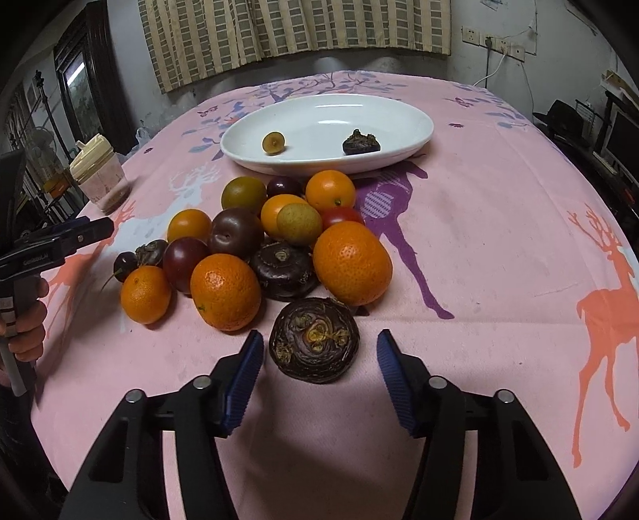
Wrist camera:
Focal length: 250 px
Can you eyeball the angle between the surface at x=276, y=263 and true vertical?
~78°
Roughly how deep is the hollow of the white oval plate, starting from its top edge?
~30 millimeters
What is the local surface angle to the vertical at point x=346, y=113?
~75°
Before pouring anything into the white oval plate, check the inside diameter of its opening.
~247 millimeters
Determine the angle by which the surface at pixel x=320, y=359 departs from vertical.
~60°
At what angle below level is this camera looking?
~49°
